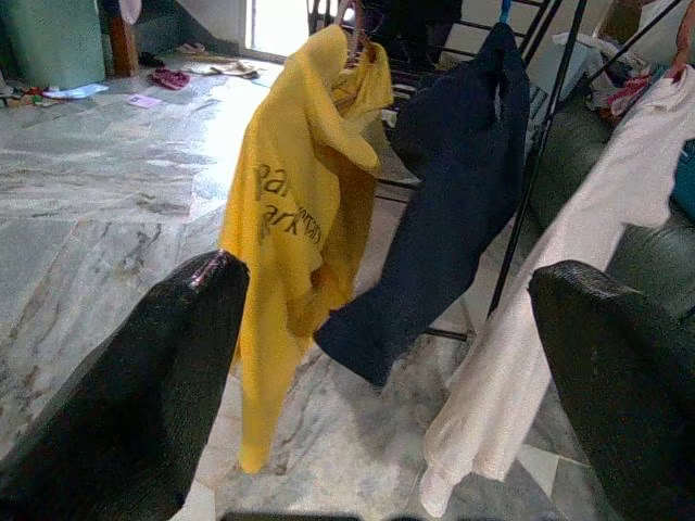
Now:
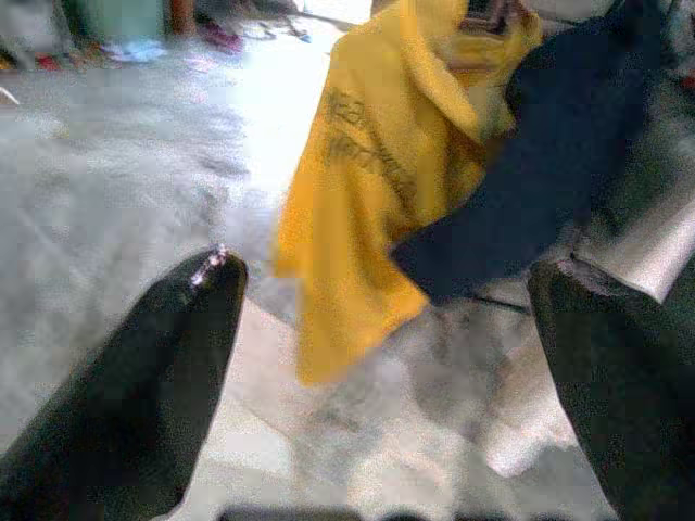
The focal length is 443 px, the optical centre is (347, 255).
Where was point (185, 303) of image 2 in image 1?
on the gripper
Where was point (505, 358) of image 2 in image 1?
[442, 387]
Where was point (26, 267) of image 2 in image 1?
out of view
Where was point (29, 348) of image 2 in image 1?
out of view
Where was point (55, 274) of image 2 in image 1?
out of view
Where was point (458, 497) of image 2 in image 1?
out of view
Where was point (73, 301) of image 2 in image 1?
out of view
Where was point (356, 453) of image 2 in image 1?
[284, 498]
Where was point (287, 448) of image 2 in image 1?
[208, 499]
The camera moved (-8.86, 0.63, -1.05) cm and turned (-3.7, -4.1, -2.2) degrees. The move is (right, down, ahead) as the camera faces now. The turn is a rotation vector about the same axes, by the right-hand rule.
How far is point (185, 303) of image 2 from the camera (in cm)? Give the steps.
Same point in image 1: it moves with the camera, so can't triangulate
Depth ~ 6.9 cm
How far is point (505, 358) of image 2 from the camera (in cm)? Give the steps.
Same point in image 1: (442, 387)
Lens distortion: small
With the camera's turn undone = (442, 387) rotated by (3.7, 4.1, 2.2) degrees = (469, 363)
Disparity in x = 469 - 505 = -36 px
Pixels from centre = 469 - 347 = 122 px
Depth = (focal length * move right - pixels from centre * move ahead) / disparity = (443 * (-8.86) - 122 * (-1.05)) / (-36) = (-3924.98 - (-128.1)) / (-36) = -3796.88 / (-36) = 105.5 cm
